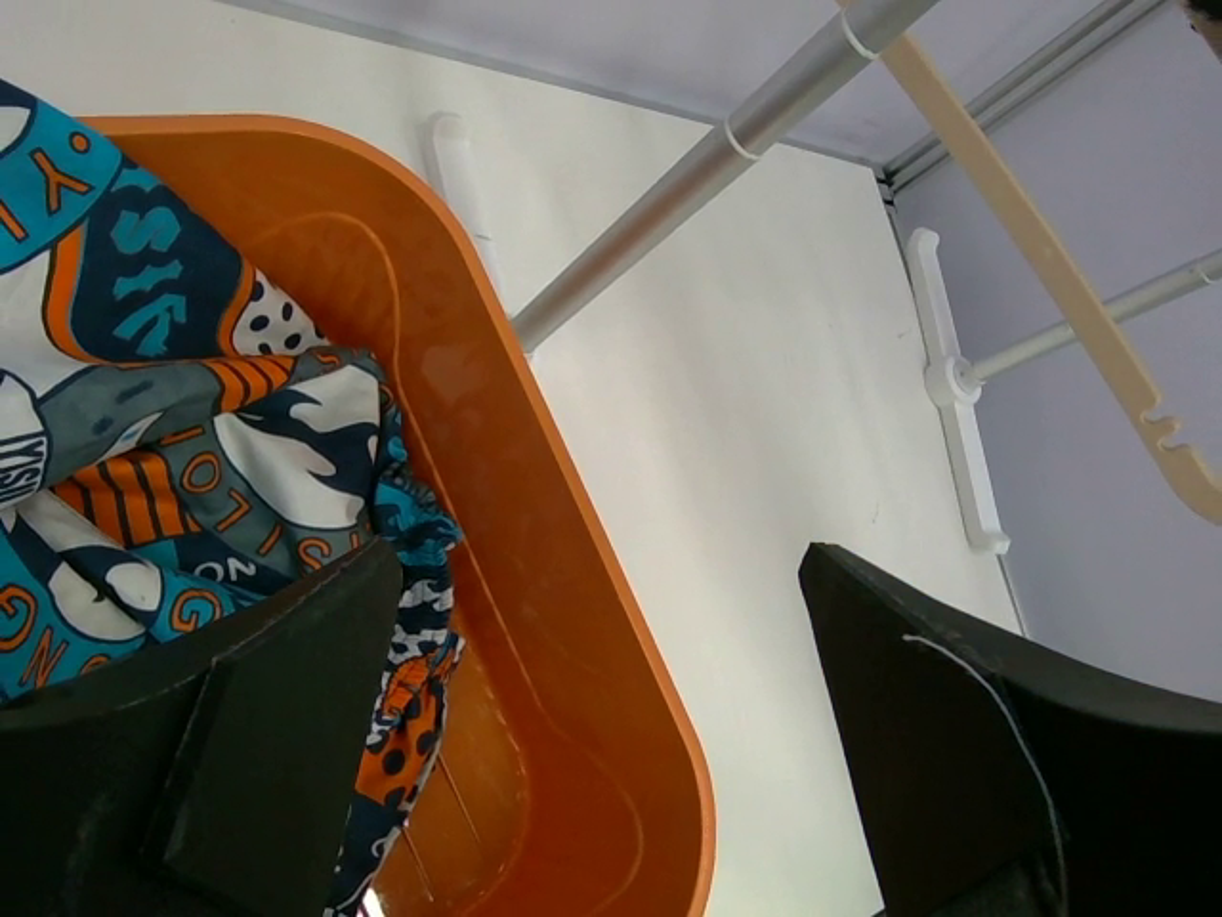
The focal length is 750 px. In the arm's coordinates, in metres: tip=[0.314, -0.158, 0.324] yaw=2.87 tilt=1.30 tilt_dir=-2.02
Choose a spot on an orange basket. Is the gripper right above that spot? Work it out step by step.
Orange basket: pixel (566, 803)
Going straight down, the gripper lands at: (304, 684)
Error right in the image ≈ 0.131 m
Error up in the image ≈ -0.058 m
Image right, in the arm's axes = (cos(yaw), sin(yaw)) = (cos(2.87), sin(2.87)) = (-0.963, 0.268)
Image up, in the arm's axes = (-sin(yaw), cos(yaw)) = (-0.268, -0.963)
Move = error right · image right + error up · image up = 0.131 · (-0.963, 0.268) + (-0.058) · (-0.268, -0.963) = (-0.111, 0.091) m
Goal = tip + move = (0.314, -0.158) + (-0.111, 0.091) = (0.203, -0.067) m
Distance to move = √((-0.111)² + 0.091²) = 0.144 m
Lined up (within 0.02 m)? 0.144 ≥ 0.02, so no
